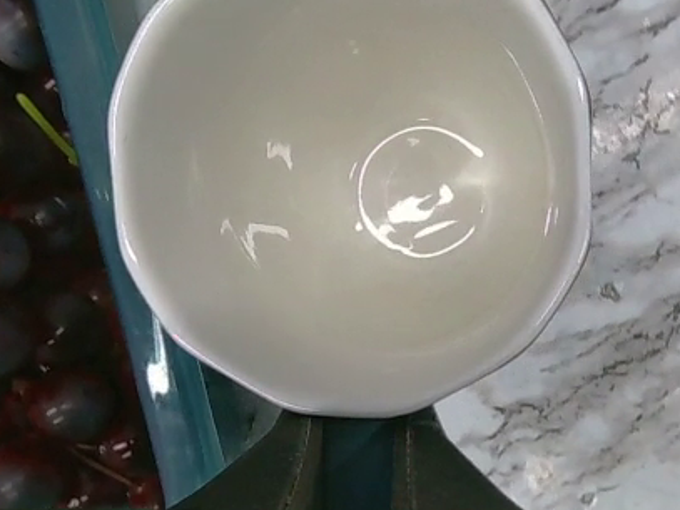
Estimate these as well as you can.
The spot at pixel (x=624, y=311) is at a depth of 0.204 meters.
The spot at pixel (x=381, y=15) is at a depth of 0.113 meters.
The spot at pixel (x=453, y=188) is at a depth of 0.118 meters.
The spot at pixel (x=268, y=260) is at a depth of 0.124 meters.
